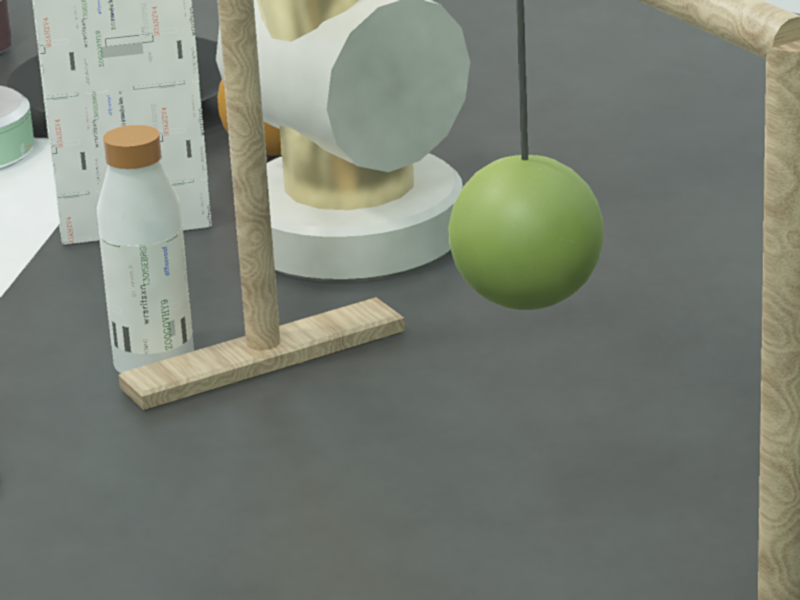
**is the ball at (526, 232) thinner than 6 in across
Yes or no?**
yes

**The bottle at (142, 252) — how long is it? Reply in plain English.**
Around 5.1 in long.

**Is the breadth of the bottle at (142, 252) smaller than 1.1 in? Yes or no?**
no

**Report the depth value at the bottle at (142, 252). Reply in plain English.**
Somewhere near 52.8 in.

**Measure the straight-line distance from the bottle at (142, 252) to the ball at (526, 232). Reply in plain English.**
13.5 in or so.

